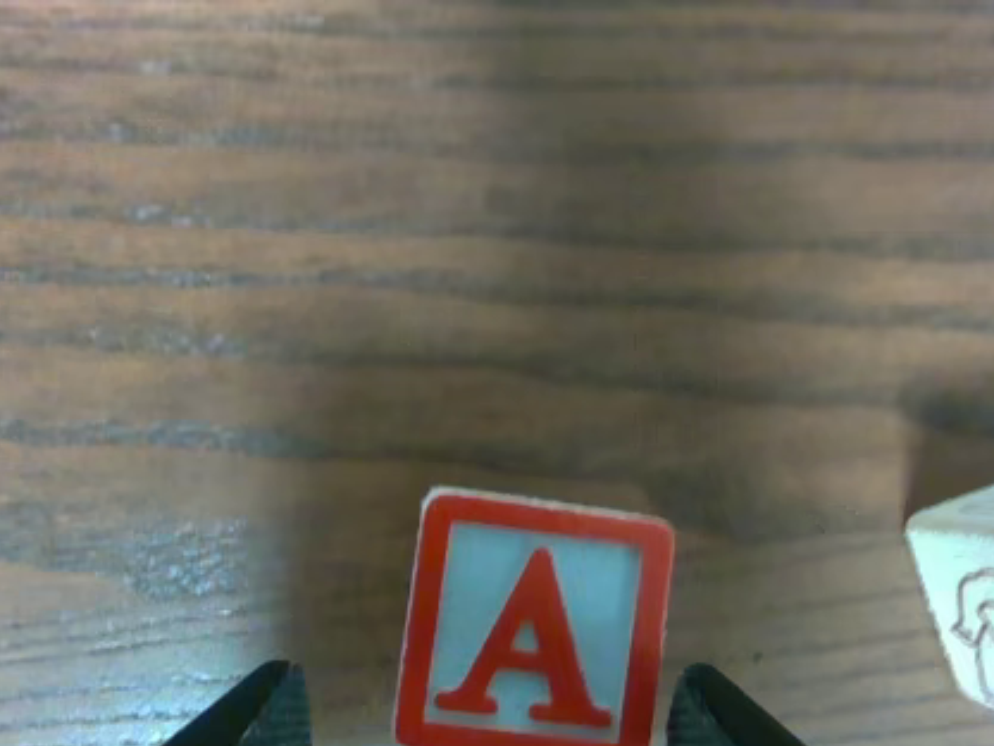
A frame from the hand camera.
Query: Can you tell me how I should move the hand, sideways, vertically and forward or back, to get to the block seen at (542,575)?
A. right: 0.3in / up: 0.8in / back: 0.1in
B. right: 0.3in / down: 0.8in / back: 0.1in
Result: A
